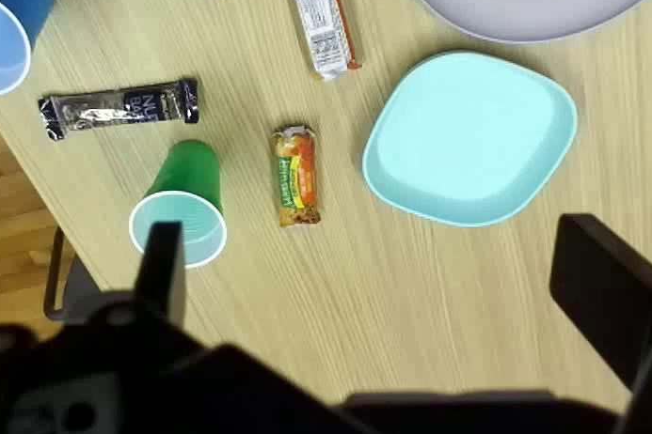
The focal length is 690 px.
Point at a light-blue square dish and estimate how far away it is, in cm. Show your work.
Location: (469, 139)
Opposite edges: (386, 103), (549, 177)
Size in pixels = √((549 − 386)² + (177 − 103)²) = 179 px
Actual size ≈ 18.3 cm
Distance = focal length × actual size / size in pixels = 690 × 18.3 / 179 = 70.5 cm
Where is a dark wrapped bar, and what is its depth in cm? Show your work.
Location: (119, 108)
Opposite edges: (42, 119), (199, 100)
Size in pixels = √((199 − 42)² + (119 − 100)²) = 158 px
Actual size ≈ 16.5 cm
Distance = focal length × actual size / size in pixels = 690 × 16.5 / 158 = 72.1 cm
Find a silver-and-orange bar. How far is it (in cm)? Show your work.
Location: (323, 12)
Opposite edges: (295, 20), (344, 7)
Size in pixels = √((344 − 295)² + (20 − 7)²) = 51 px
Actual size ≈ 4.5 cm
Distance = focal length × actual size / size in pixels = 690 × 4.5 / 51 = 60.9 cm
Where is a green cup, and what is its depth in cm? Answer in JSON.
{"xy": [187, 176], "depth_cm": 65.5}
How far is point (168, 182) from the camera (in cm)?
64.4
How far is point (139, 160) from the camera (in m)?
0.747
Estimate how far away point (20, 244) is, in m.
1.798
